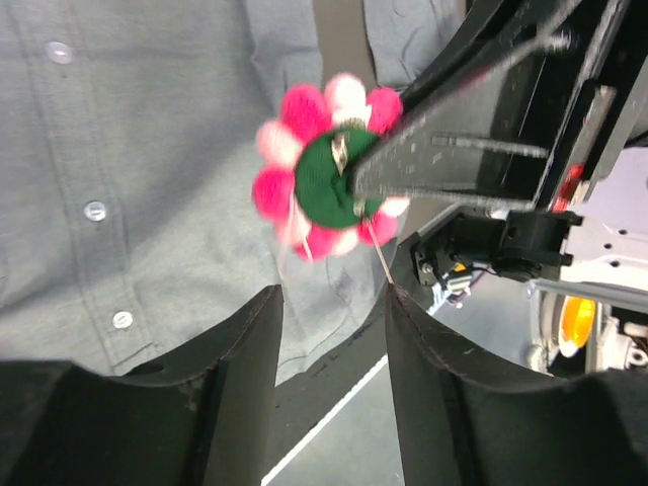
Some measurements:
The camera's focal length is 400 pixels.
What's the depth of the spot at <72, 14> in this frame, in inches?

Approx. 8.6 inches.

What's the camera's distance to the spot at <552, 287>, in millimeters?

Approx. 816 millimeters.

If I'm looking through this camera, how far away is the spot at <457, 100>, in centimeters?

Approx. 14.4 centimeters.

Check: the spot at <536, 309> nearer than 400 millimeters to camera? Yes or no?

No.

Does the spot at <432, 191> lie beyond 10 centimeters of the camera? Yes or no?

Yes.

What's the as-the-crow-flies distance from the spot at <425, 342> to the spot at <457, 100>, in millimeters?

Approx. 95 millimeters.

